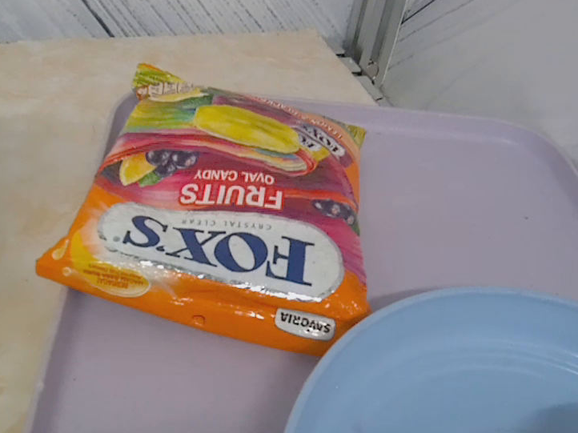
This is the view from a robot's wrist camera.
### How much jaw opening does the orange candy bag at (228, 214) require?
12 centimeters

